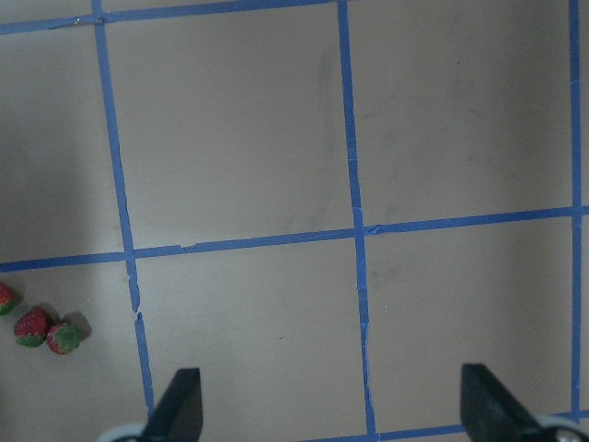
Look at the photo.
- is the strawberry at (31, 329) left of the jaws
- Yep.
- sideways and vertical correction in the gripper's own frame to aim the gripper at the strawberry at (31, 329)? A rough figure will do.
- Left 28 cm; down 8 cm.
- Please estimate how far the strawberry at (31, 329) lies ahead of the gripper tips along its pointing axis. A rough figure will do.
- ~26 cm.
